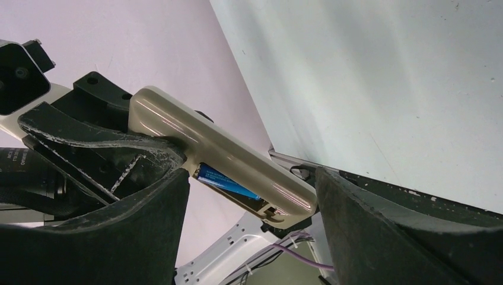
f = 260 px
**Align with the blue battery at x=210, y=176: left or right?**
left

